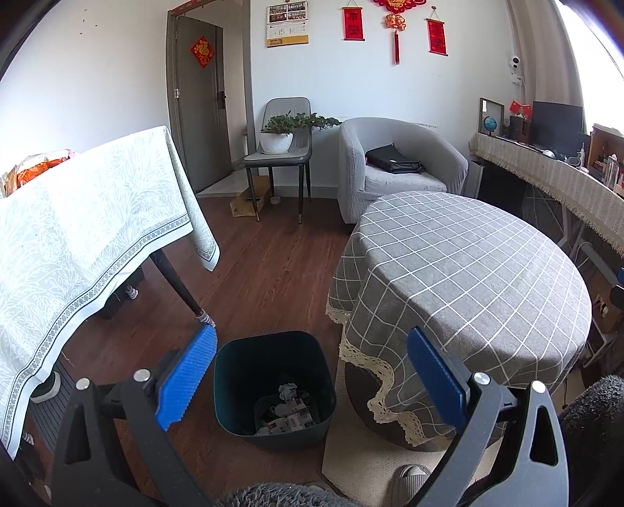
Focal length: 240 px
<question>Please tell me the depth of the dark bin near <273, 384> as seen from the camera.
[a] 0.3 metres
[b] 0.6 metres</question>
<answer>b</answer>
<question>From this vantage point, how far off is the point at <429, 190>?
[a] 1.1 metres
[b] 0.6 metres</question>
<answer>a</answer>
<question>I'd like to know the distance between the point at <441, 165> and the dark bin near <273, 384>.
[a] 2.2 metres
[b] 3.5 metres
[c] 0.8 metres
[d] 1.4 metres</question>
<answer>d</answer>
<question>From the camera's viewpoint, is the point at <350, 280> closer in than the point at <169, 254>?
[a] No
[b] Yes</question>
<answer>b</answer>
